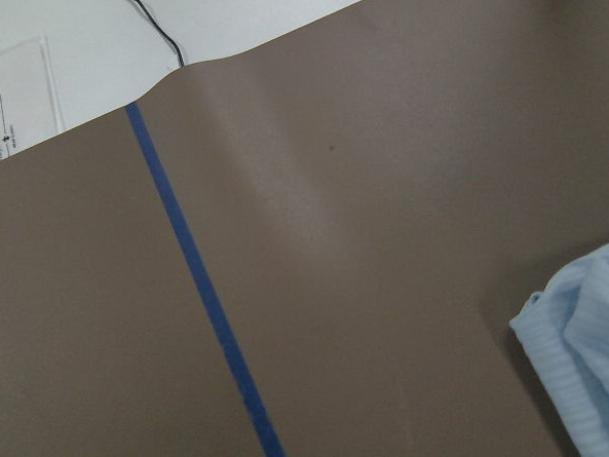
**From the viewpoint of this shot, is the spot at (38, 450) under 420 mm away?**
yep

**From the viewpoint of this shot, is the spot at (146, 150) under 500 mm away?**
yep

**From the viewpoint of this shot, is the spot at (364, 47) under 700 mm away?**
yep

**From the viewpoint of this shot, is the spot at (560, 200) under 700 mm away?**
yep

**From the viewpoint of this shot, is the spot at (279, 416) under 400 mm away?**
yep

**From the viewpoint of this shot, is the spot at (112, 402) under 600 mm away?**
yep

